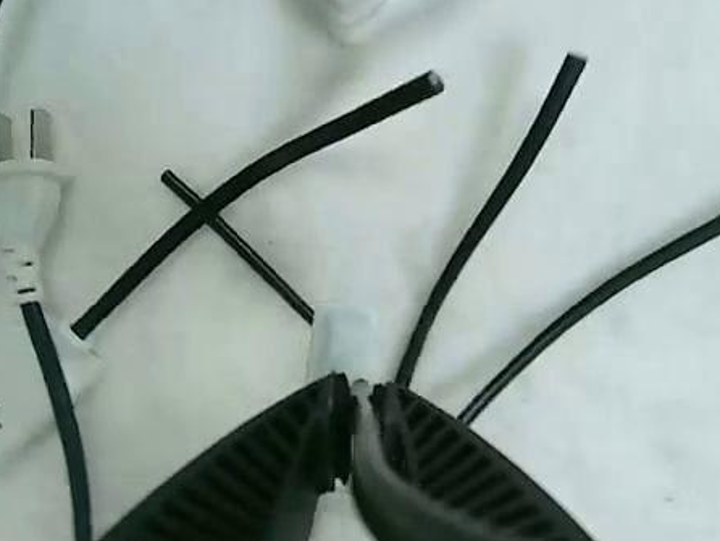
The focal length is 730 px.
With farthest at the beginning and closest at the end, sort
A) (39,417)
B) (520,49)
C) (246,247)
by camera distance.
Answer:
1. (39,417)
2. (246,247)
3. (520,49)

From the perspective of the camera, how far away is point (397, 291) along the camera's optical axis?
0.200m

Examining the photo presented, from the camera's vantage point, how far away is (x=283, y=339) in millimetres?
209

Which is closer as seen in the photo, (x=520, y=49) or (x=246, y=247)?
(x=520, y=49)

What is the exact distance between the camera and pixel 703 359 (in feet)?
0.632

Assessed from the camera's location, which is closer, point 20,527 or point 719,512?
point 719,512

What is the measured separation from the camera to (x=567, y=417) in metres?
0.202

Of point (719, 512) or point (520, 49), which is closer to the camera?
point (520, 49)

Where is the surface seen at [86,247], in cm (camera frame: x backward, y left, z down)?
(-21.0, 7.7, -0.6)

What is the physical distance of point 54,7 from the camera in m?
0.194

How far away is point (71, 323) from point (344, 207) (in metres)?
0.089

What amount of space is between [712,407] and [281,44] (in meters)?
0.150

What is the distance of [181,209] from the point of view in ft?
0.667

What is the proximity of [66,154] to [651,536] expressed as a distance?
19.8 centimetres

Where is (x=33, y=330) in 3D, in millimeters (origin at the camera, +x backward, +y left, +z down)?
(-212, 93, 17)

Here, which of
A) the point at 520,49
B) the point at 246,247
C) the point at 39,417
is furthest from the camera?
the point at 39,417

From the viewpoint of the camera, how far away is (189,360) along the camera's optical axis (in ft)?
0.705

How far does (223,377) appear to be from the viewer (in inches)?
8.45

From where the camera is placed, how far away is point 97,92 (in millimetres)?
198

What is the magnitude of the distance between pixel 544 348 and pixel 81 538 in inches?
6.07

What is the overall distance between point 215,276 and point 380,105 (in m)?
0.069

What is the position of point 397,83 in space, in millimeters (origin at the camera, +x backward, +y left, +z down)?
(-186, -10, -47)

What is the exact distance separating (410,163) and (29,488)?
159 millimetres
